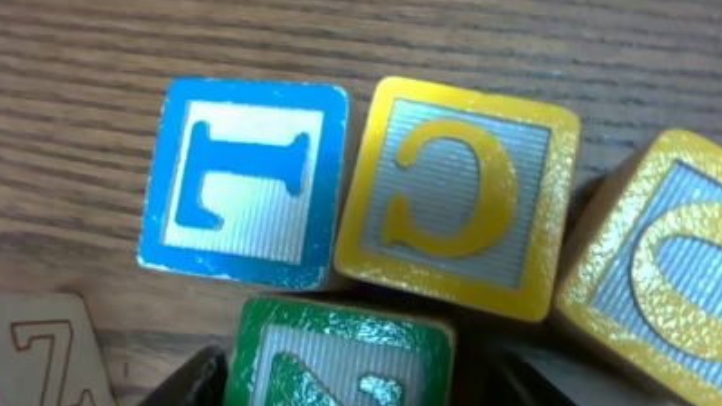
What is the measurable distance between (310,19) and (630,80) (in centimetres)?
6.5

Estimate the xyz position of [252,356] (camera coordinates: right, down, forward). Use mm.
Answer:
(-16, 22, 86)

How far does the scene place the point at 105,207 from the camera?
12.4 cm

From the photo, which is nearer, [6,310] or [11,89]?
[6,310]

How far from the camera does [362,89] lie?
118mm

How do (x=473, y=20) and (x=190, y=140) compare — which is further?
(x=473, y=20)

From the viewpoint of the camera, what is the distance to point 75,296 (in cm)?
11.8

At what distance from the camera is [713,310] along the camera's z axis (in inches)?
2.94

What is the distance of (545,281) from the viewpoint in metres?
0.08

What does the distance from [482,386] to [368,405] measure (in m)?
0.03

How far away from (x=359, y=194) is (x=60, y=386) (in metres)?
0.07

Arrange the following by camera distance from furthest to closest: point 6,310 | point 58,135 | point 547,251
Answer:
point 58,135, point 6,310, point 547,251

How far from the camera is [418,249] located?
81 mm

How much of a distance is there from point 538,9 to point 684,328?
0.220 feet

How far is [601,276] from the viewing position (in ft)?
0.25

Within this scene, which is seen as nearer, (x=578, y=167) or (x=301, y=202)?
(x=301, y=202)

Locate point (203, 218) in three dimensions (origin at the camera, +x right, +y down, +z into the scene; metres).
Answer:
(-0.023, 0.002, 0.087)

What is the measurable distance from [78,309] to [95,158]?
3.2cm

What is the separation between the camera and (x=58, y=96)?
130 millimetres

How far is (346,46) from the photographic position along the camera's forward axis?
12.0cm

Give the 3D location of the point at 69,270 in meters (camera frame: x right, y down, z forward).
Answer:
(-0.061, 0.014, 0.123)

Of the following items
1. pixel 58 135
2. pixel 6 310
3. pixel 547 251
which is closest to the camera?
pixel 547 251

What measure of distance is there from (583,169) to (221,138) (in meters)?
0.07
